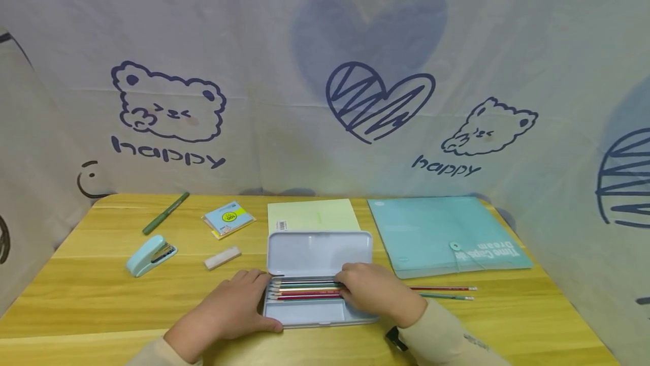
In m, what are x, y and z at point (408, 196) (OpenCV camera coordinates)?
(0.224, 0.039, 0.704)

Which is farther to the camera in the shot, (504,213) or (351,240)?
(504,213)

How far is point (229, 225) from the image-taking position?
555mm

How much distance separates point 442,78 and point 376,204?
0.36 metres

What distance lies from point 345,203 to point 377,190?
9.3 centimetres

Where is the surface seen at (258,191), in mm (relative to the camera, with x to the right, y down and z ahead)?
(-172, 22, 643)

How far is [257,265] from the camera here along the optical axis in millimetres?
492

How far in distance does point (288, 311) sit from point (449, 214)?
478mm

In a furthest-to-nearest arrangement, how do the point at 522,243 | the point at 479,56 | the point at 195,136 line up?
1. the point at 522,243
2. the point at 195,136
3. the point at 479,56

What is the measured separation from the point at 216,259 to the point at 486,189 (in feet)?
2.28

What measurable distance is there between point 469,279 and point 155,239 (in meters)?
0.62

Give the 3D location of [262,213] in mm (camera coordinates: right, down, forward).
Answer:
(-152, 79, 602)

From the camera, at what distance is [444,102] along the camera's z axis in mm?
464

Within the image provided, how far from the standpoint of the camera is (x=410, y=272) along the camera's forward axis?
0.52 m

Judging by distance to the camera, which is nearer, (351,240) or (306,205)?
(351,240)

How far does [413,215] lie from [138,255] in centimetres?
58.6

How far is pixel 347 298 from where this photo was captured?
43.0 cm

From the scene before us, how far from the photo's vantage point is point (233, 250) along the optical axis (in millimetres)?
506

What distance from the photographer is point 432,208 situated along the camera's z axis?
68.0 centimetres

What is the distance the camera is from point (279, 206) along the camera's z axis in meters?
0.62

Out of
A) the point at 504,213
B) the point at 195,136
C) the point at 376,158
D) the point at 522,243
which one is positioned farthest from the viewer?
the point at 504,213

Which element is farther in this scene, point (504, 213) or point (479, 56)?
point (504, 213)

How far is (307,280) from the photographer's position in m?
0.48
